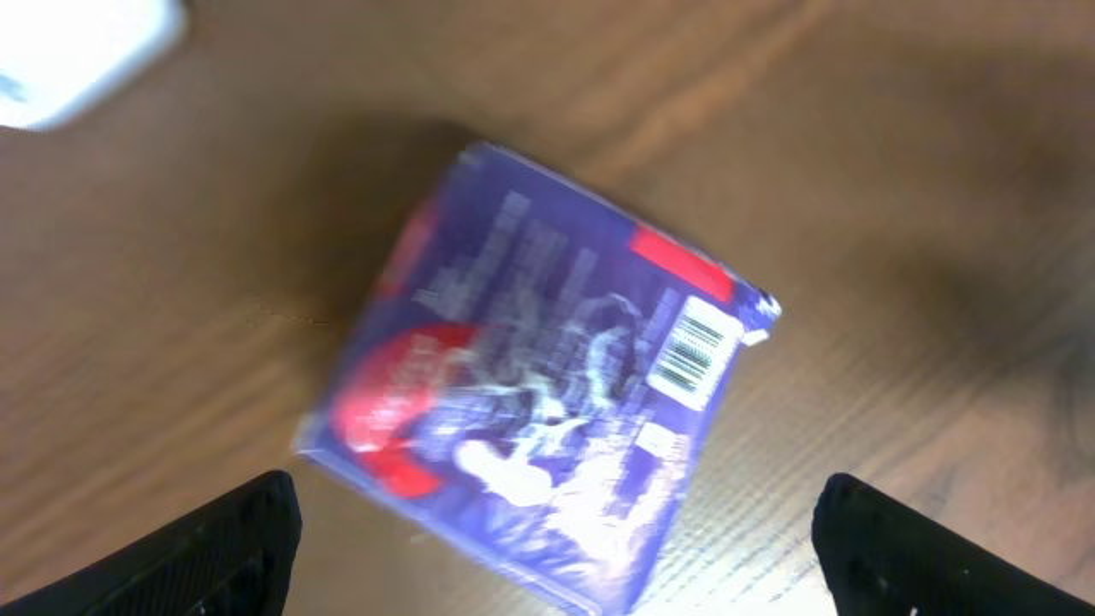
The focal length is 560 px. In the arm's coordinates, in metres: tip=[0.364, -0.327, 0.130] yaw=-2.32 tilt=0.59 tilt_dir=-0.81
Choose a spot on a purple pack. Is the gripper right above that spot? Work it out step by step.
Purple pack: at (515, 416)
Going straight down, the gripper lands at: (537, 452)
Error right in the picture ≈ -0.007 m
Error up in the picture ≈ 0.010 m
Picture right, in the arm's axes = (cos(yaw), sin(yaw)) = (cos(-2.32), sin(-2.32)) = (-0.681, -0.732)
Picture up, in the arm's axes = (-sin(yaw), cos(yaw)) = (0.732, -0.681)
Move = error right * picture right + error up * picture up = -0.007 * (-0.681, -0.732) + 0.010 * (0.732, -0.681) = (0.012, -0.002) m
New position = tip + move = (0.364, -0.327) + (0.012, -0.002) = (0.376, -0.329) m
Length of the move = sqrt(0.012^2 + (-0.002)^2) = 0.012 m
Lined up (within 0.02 m)? 0.012 < 0.02, so yes
